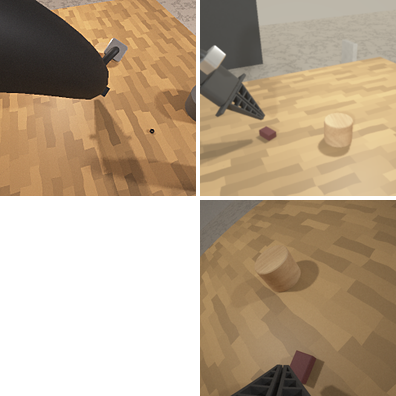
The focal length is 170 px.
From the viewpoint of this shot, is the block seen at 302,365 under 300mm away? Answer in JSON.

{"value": true}

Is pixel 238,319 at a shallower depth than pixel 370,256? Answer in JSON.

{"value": false}

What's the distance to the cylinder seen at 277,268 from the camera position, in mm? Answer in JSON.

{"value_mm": 215}

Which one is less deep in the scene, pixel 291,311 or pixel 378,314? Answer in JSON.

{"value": "pixel 378,314"}

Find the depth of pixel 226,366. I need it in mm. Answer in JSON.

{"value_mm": 221}

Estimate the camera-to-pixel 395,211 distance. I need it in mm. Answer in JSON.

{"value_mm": 247}

